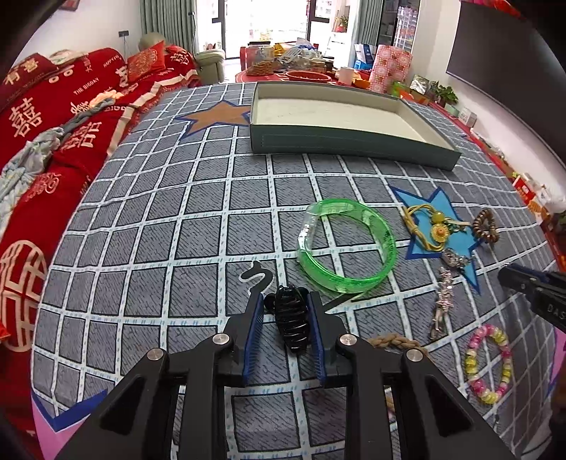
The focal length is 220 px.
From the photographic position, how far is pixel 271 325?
122mm

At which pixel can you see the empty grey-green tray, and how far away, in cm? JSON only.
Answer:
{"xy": [354, 147], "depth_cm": 21.9}

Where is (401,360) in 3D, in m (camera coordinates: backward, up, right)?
(-0.065, -0.044, 0.043)

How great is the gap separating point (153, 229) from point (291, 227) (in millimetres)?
116

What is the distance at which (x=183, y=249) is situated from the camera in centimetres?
15.0

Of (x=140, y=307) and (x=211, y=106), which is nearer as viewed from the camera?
(x=140, y=307)

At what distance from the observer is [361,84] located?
853mm

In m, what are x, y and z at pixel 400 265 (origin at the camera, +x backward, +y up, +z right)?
(-0.150, -0.018, 0.088)

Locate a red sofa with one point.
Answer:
(70, 158)

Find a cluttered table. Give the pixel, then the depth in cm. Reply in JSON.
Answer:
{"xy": [290, 60], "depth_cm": 93.0}

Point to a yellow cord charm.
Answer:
[430, 226]

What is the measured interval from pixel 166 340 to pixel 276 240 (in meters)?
0.103

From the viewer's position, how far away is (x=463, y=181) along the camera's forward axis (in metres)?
0.235

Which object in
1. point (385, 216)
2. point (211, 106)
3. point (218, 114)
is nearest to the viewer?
point (385, 216)

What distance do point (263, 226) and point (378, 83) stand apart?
8.944 ft

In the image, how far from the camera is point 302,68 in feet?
3.045

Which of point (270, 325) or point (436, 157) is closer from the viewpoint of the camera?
point (270, 325)

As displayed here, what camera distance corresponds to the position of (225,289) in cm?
13.4

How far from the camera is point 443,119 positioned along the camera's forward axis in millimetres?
422

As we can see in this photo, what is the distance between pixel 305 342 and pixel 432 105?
8.342 ft

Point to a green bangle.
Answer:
[348,244]

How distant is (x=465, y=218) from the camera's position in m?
0.188
